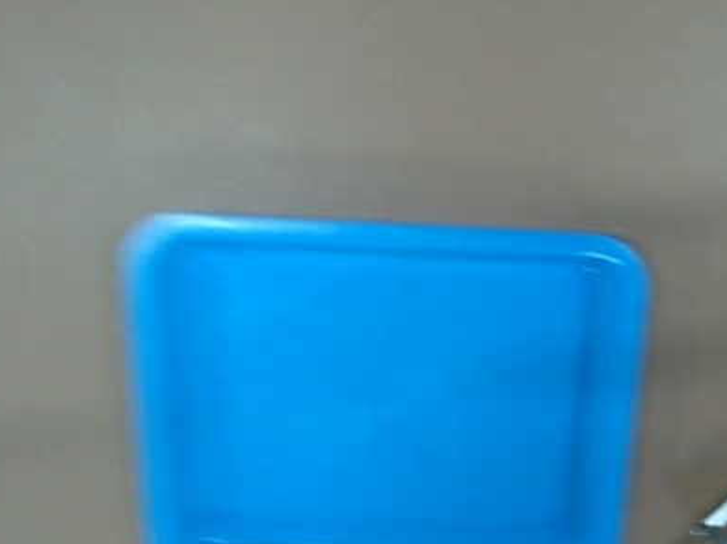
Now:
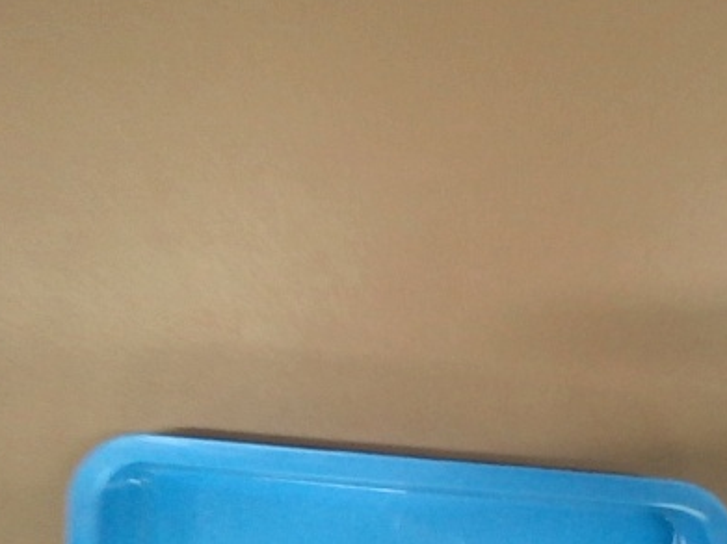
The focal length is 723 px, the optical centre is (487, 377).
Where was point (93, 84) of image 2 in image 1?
out of view
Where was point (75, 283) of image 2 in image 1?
[106, 95]
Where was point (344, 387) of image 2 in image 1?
[334, 174]
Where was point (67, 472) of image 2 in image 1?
[118, 254]
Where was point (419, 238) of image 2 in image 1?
[385, 46]
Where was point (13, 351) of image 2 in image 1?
[62, 156]
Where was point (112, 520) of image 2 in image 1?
[160, 288]
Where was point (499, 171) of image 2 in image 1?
out of view
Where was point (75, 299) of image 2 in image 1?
[108, 109]
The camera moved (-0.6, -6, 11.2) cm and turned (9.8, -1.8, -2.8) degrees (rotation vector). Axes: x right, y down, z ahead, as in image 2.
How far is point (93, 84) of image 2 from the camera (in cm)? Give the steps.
Match in image 1: out of view, so can't triangulate
Estimated depth ≈ 35.5 cm
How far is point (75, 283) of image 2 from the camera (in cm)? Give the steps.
Match in image 1: (106, 95)
Lens distortion: small
Corrected for the turn = (106, 95) rotated by (-9.8, 1.8, 2.8) degrees = (163, 217)
Shift in x = 163 − 75 = 88 px
Pixels from centre = 163 − 487 = -324 px
Depth = (focal length × move right − pixels from centre × move ahead) ÷ shift = (723 × (-0.6) − (-324) × 11.2) ÷ 88 = (-433.8 − (-3628.8)) ÷ 88 = 3195 ÷ 88 = 36.3 cm
